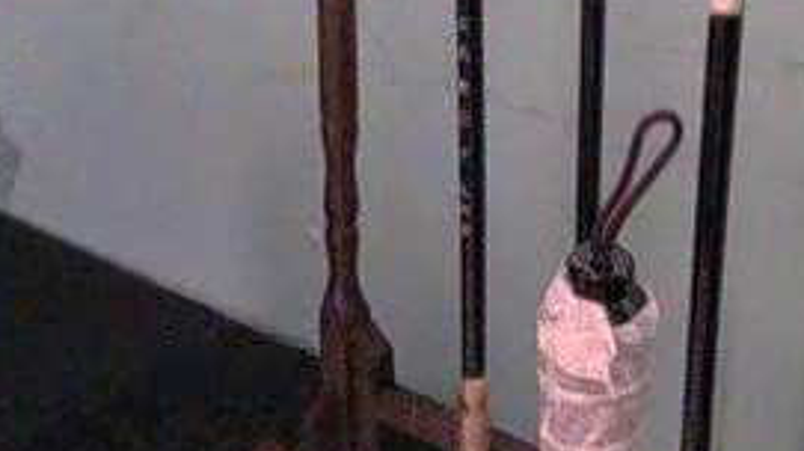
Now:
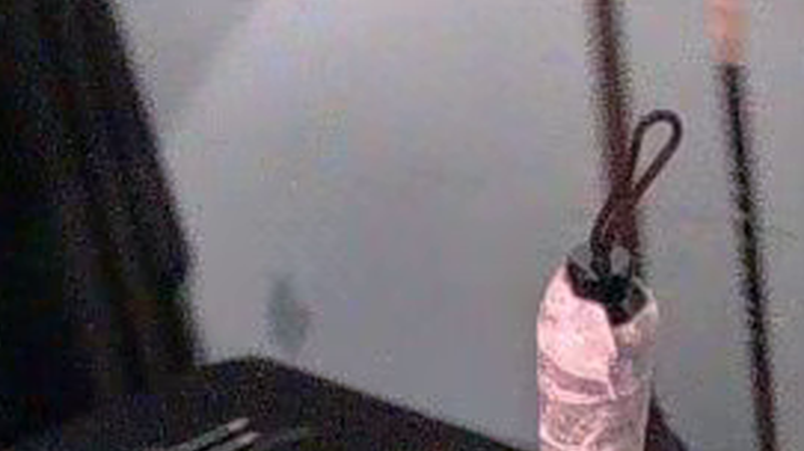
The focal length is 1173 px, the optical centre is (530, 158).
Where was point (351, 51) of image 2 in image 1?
out of view
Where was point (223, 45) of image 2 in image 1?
out of view
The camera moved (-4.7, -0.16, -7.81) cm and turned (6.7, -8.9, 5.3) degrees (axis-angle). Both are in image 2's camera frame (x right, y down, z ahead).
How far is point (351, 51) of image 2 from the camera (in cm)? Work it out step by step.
Match in image 1: out of view, so can't triangulate
Estimated depth ≈ 79.6 cm
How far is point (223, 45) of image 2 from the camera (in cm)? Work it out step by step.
Match in image 1: out of view, so can't triangulate
Estimated depth ≈ 91.5 cm
